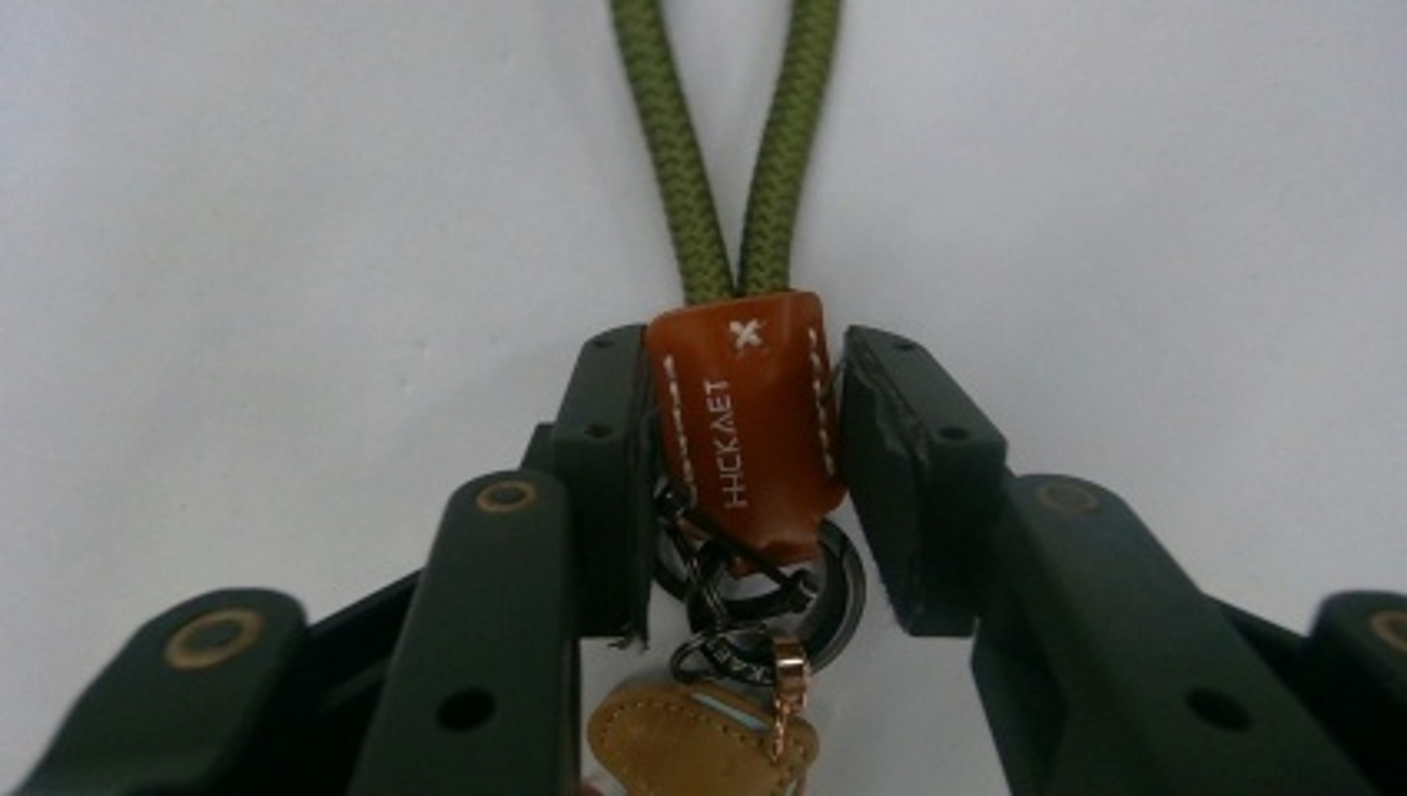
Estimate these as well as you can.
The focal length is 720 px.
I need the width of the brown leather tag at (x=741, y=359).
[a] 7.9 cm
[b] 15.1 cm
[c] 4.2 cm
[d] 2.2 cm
d
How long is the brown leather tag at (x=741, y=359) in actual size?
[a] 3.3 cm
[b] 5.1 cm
a
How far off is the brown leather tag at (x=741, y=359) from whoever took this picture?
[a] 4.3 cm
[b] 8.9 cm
b
